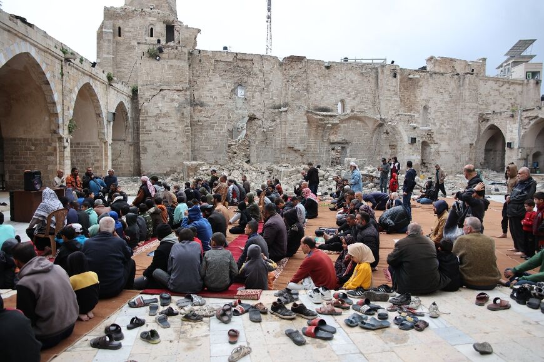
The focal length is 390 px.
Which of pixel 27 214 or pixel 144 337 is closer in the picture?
pixel 144 337

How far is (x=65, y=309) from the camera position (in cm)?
358

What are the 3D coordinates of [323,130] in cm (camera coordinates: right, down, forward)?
(329, -319, 2475)

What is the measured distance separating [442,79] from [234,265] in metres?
27.6

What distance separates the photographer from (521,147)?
26.2 meters

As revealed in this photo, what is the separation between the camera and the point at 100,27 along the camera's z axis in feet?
85.3

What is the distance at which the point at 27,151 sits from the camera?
42.8 feet

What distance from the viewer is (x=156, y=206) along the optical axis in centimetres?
830

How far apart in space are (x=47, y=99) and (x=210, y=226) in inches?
340

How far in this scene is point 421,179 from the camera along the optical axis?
23.8m

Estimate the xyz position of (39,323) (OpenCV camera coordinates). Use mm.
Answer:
(-2072, 1268, 3455)

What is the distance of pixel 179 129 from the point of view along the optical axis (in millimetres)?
21391

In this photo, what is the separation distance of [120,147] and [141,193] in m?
13.3

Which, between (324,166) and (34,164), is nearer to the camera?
(34,164)

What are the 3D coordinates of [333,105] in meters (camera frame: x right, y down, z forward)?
(4.01, -4.93, 25.31)

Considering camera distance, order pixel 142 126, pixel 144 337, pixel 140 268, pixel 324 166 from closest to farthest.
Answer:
pixel 144 337 → pixel 140 268 → pixel 142 126 → pixel 324 166

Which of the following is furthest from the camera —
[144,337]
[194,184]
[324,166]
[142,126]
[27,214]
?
[324,166]

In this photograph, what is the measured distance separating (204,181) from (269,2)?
32089mm

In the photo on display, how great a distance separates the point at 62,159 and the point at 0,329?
38.2 feet

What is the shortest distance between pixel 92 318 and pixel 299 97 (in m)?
21.5

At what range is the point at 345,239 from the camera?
6.52 meters

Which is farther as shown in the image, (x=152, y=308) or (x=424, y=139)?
(x=424, y=139)

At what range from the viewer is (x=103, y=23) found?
83.1 feet
